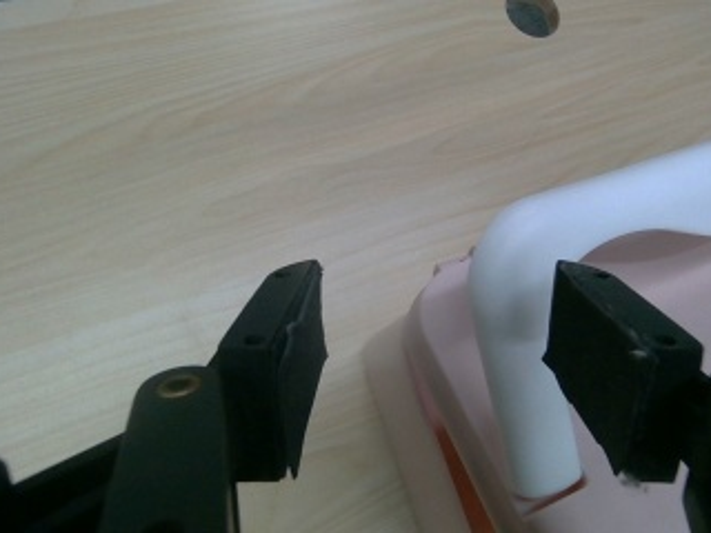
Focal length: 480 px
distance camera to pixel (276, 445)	76 mm
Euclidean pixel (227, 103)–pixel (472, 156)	177 mm
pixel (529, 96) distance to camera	373 mm
